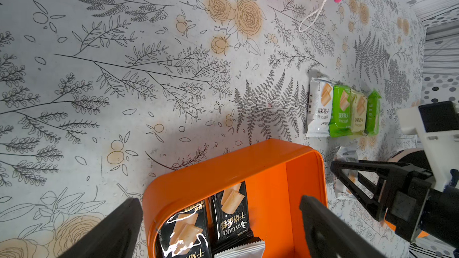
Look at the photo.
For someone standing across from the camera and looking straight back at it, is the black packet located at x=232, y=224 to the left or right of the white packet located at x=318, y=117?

right

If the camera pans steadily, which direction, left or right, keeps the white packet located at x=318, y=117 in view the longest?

right

